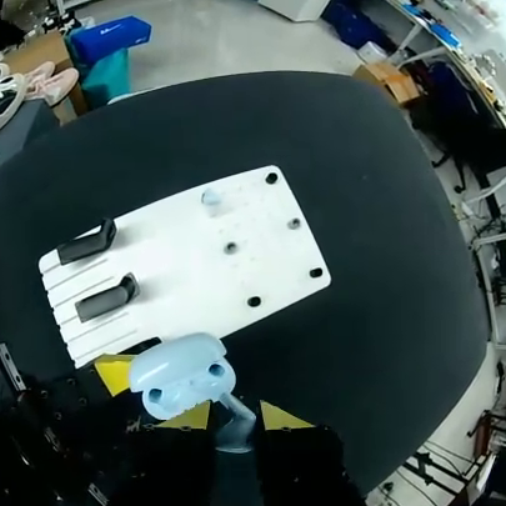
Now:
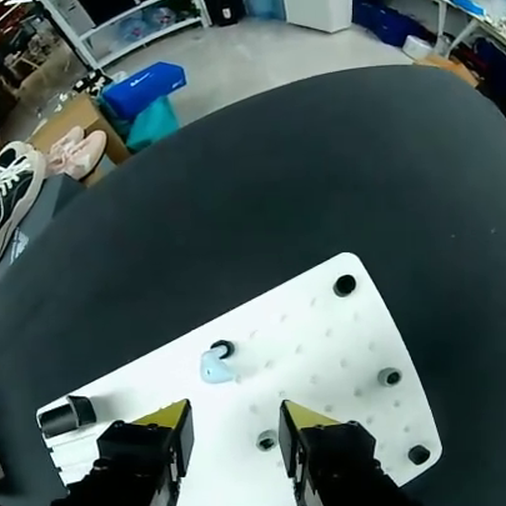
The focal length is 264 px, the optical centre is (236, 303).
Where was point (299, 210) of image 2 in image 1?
[250, 143]
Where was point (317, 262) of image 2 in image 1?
[255, 167]
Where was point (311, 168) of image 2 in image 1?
[259, 124]
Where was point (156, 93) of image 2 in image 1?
[120, 44]
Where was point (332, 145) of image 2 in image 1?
[274, 114]
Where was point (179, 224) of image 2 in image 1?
[180, 137]
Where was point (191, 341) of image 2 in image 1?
[187, 194]
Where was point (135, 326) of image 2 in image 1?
[146, 188]
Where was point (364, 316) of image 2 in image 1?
[281, 194]
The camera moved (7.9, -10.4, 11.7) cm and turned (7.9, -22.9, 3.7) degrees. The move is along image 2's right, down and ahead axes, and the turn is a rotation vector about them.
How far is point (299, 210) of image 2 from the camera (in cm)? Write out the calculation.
In image 1: (250, 143)
Lens distortion: too large to triangulate
Estimated depth ≈ 17.2 cm
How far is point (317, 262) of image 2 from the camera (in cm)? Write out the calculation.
In image 1: (255, 167)
Lens distortion: too large to triangulate
Estimated depth ≈ 16.3 cm
